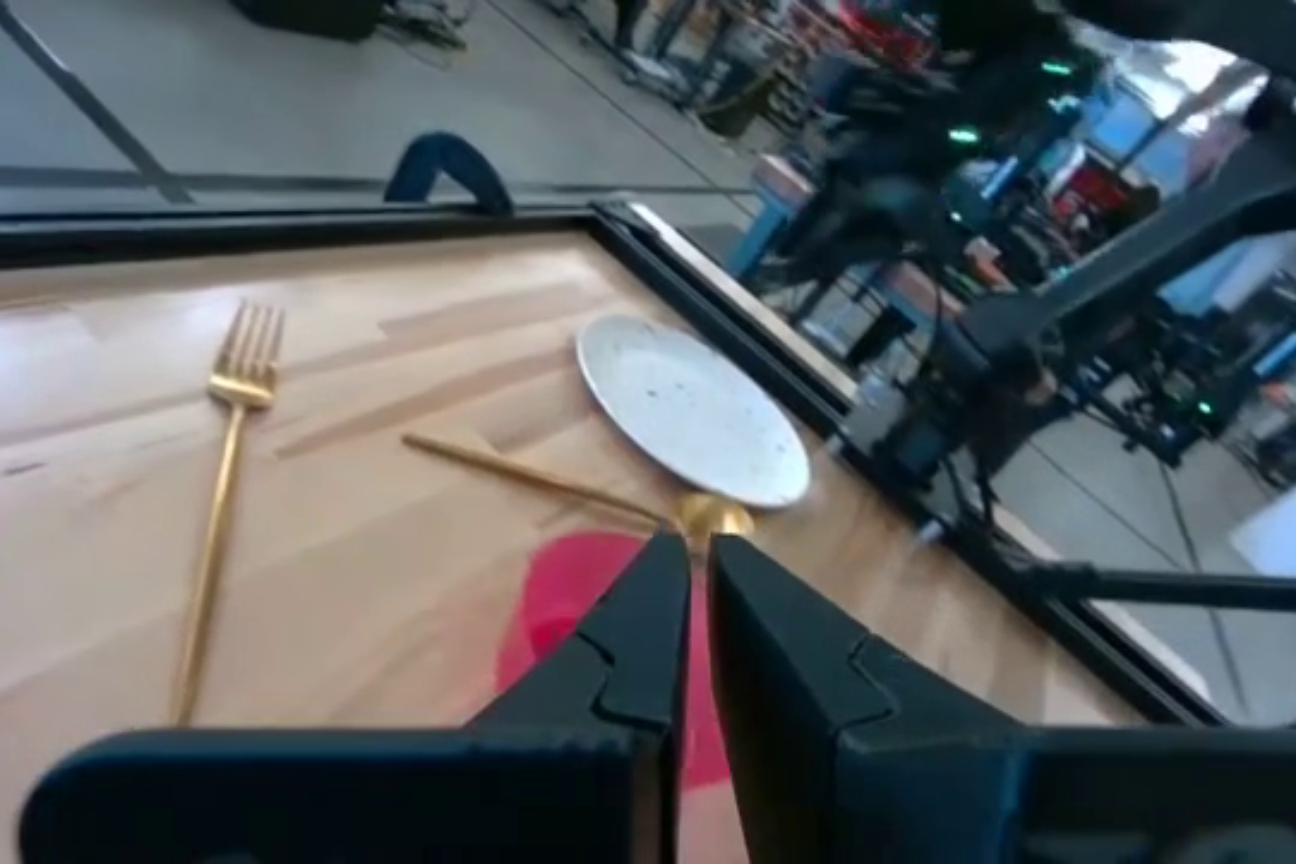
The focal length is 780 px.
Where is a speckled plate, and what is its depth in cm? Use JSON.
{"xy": [685, 404], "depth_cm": 60.6}
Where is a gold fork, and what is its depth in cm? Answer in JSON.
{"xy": [241, 385], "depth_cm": 36.3}
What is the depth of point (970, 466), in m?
0.688
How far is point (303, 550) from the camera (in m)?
0.319
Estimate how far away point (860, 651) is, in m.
0.071
